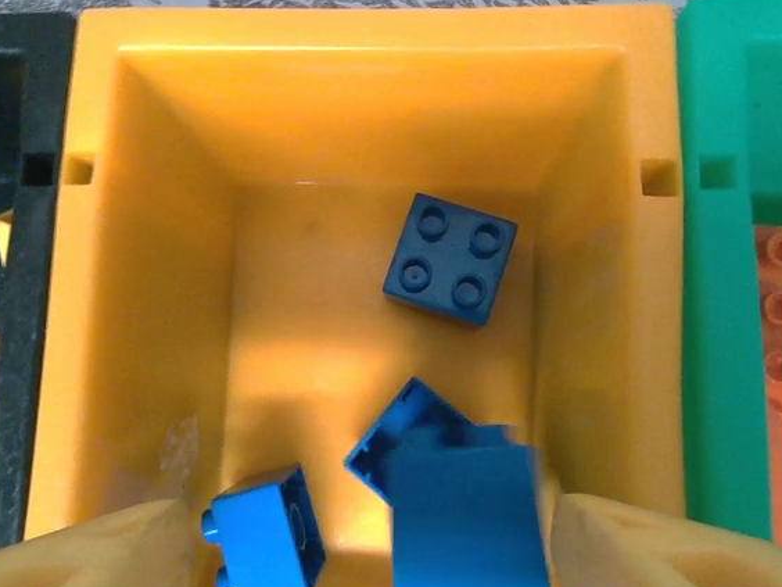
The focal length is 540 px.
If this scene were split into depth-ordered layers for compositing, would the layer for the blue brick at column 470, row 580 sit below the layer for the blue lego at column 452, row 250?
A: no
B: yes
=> A: no
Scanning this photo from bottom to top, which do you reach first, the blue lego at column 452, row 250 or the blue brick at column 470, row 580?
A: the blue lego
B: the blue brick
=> B: the blue brick
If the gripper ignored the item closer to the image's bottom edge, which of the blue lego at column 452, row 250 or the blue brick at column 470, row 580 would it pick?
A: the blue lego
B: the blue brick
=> A: the blue lego
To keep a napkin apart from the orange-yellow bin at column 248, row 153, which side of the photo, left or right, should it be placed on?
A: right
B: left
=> A: right
